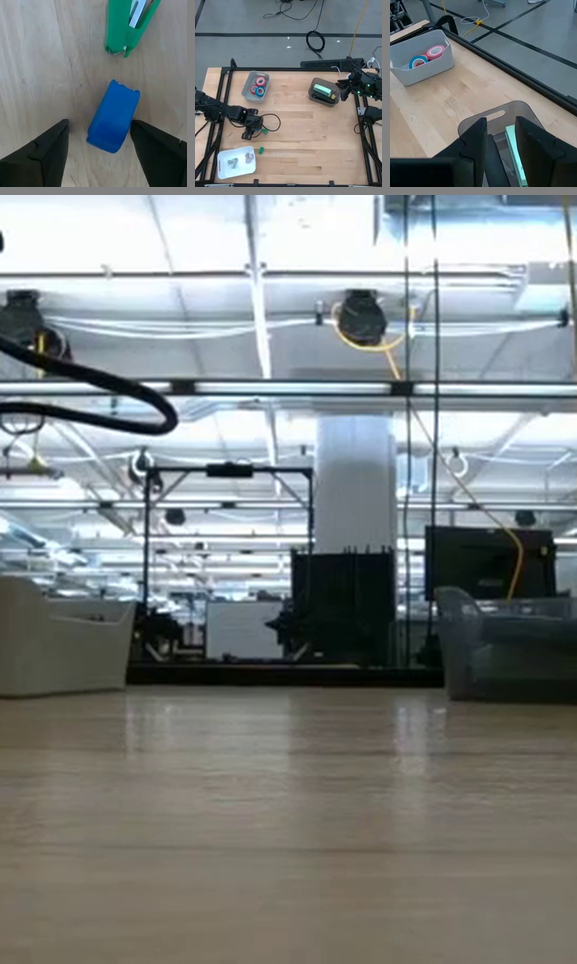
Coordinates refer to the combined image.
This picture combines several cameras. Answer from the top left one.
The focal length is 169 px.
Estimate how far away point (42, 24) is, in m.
0.103
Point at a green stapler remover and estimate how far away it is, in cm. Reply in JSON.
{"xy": [130, 26], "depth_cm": 8.8}
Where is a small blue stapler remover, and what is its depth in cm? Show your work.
Location: (114, 116)
Opposite edges: (100, 149), (126, 87)
Apparent size = √((126 - 100)² + (149 - 87)²) = 67 px
Physical size ≈ 3.6 cm
Distance = focal length · physical size / apparent size = 169 · 3.6 / 67 = 9.1 cm
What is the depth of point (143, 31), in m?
0.090
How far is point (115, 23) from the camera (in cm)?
8.8
